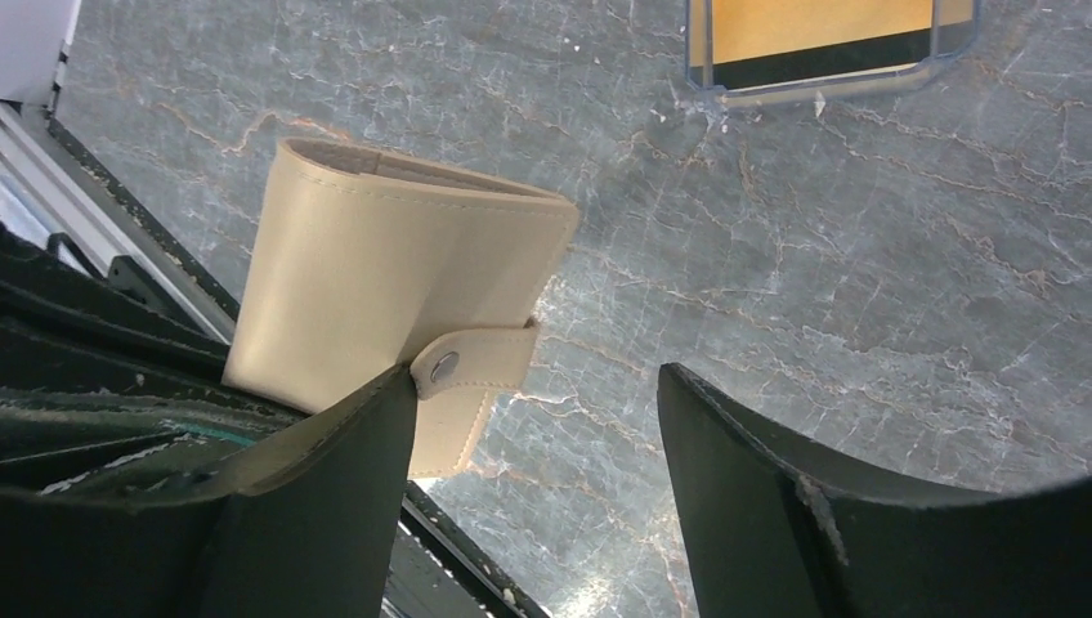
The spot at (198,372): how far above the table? Approximately 22 centimetres
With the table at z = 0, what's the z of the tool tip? Approximately 17 centimetres
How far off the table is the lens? Approximately 30 centimetres
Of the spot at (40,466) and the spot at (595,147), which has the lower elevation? The spot at (595,147)
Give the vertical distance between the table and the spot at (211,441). Approximately 22 centimetres
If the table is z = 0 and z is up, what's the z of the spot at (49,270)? Approximately 23 centimetres
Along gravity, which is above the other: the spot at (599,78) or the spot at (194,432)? The spot at (194,432)
